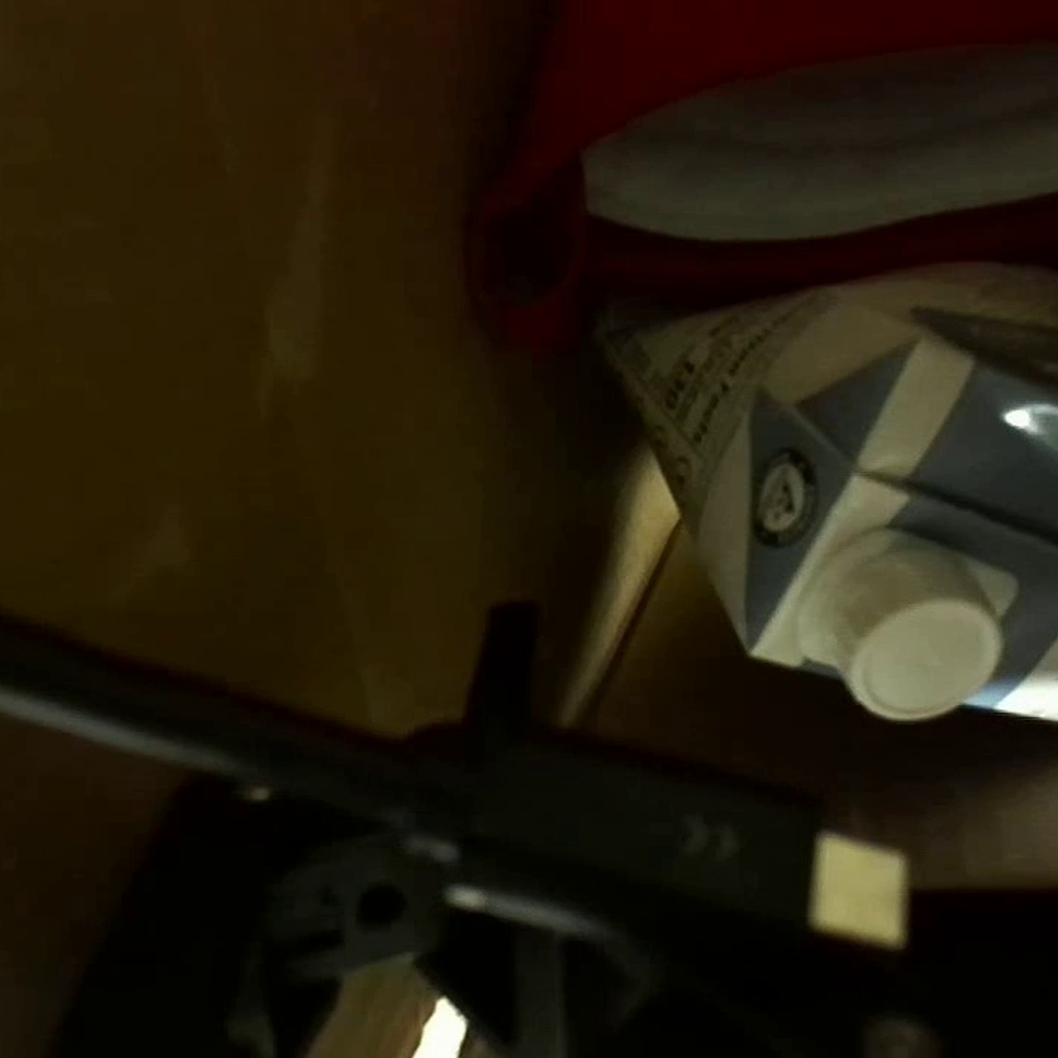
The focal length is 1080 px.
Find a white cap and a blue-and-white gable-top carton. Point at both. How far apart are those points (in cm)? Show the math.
White cap: at (897, 619), depth ≈ 16.5 cm
Blue-and-white gable-top carton: at (974, 460), depth ≈ 16.9 cm
Difference across the image ≈ 2.8 cm
Depth difference = 16.9 − 16.5 = 0.4 cm
Distance = √(difference across the image² + depth difference²) = √(2.8² + 0.4²) = 2.8 cm
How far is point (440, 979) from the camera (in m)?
0.11
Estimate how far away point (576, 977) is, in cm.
10.0
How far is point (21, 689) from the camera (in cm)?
7.7
